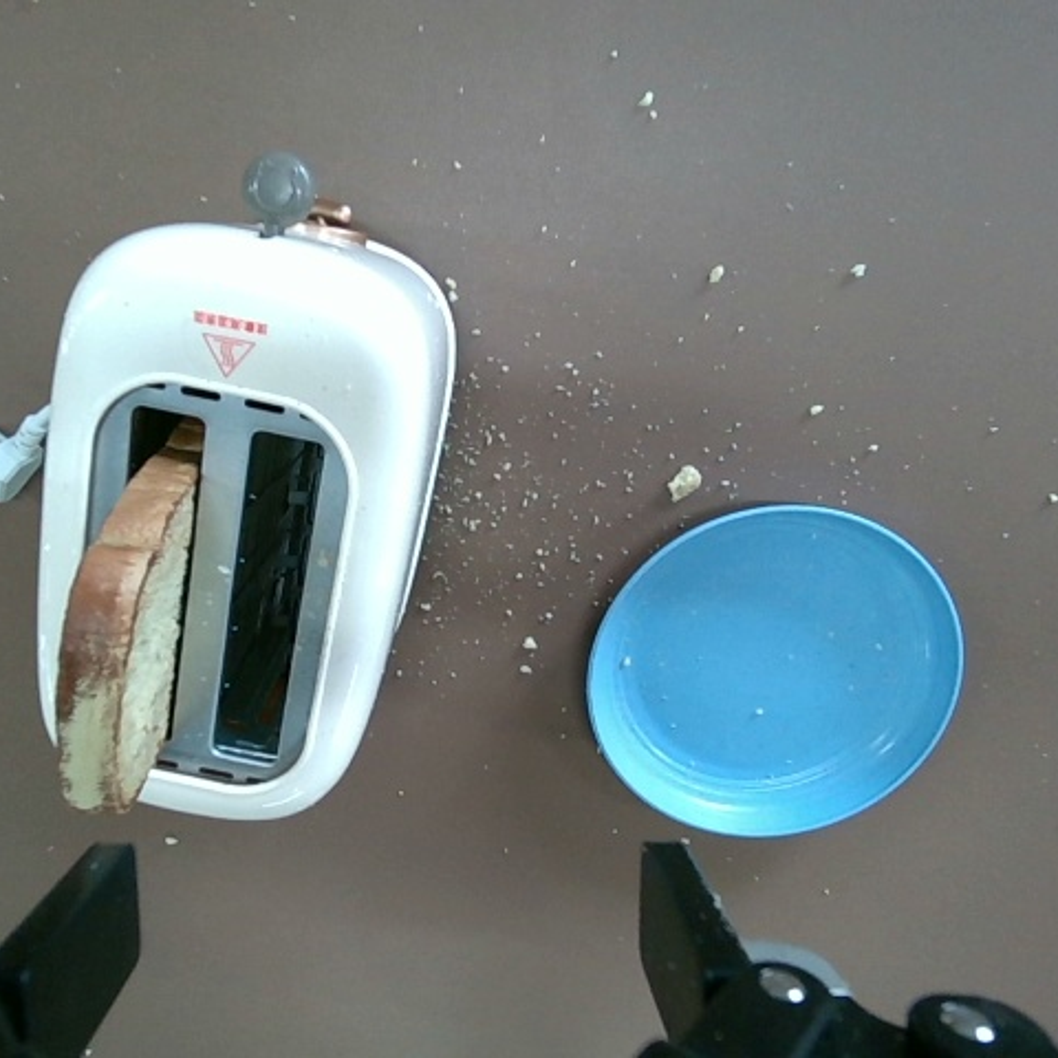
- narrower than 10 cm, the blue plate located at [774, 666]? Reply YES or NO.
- NO.
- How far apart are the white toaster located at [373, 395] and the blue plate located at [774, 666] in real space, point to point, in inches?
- 12.1 in.
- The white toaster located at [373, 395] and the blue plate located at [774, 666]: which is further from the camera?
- The blue plate.
